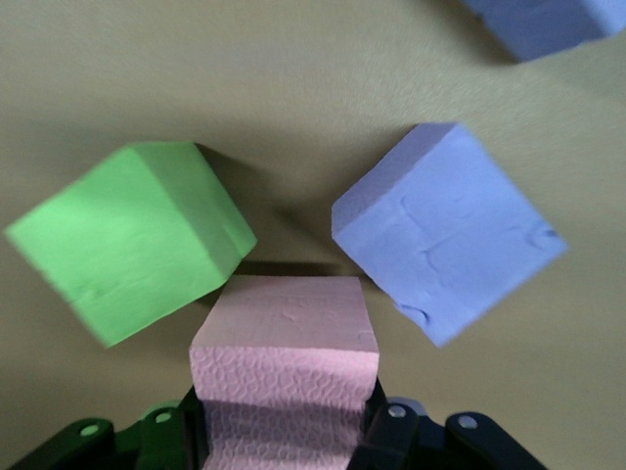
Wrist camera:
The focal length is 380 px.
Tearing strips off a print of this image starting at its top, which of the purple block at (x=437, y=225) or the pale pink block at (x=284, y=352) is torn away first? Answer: the purple block
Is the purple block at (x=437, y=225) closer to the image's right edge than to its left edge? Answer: yes
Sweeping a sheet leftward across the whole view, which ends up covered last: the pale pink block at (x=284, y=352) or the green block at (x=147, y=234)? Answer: the green block
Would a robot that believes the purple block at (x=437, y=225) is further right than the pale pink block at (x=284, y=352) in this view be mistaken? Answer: no
